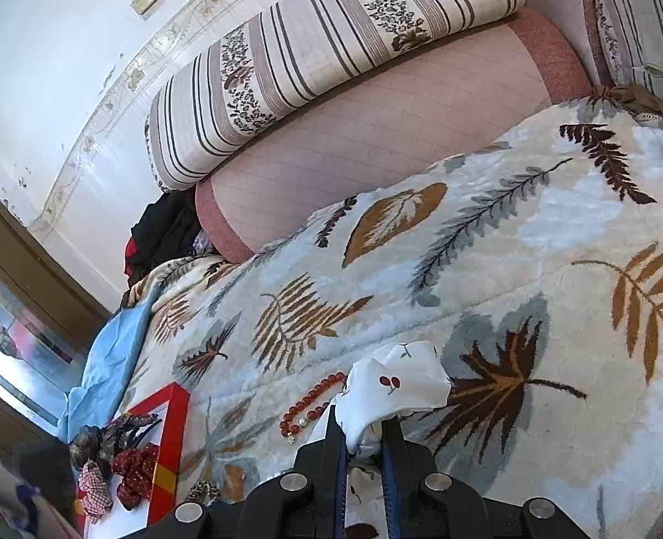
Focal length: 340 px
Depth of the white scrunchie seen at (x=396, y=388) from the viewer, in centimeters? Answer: Roughly 9.5 cm.
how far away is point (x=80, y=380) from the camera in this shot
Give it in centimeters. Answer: Depth: 102.6 cm.
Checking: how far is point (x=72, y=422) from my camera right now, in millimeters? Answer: I'd say 523 mm.
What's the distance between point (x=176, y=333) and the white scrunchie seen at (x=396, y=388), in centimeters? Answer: I get 58.5 cm.
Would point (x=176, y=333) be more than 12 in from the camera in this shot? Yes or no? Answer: yes
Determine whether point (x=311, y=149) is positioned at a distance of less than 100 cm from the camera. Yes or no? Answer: yes
